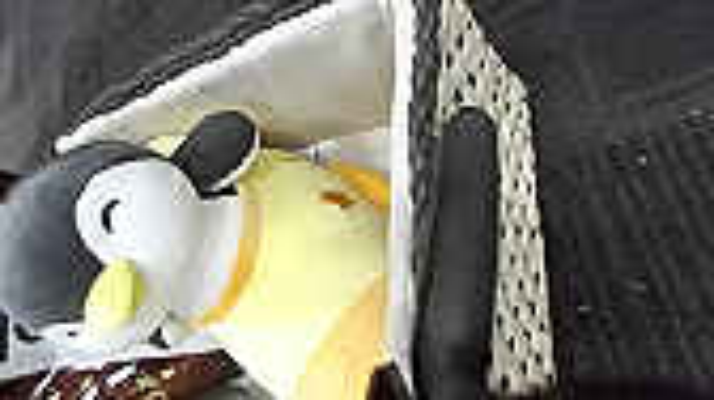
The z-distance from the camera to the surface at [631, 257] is 9.3 inches.
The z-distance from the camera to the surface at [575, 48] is 10.5 inches.
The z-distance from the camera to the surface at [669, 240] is 8.9 inches.
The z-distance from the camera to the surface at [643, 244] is 9.2 inches.
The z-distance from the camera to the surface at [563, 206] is 10.3 inches.
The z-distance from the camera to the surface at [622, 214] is 9.5 inches.
